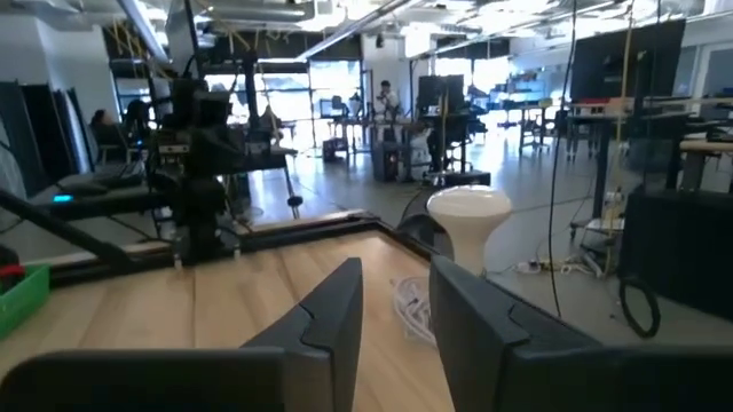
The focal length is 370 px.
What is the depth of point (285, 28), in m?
5.125
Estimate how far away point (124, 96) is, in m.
4.899
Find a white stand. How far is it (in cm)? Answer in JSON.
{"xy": [470, 210], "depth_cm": 39.0}
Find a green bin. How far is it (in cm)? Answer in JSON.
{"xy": [26, 296], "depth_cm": 53.7}
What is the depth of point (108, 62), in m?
4.806
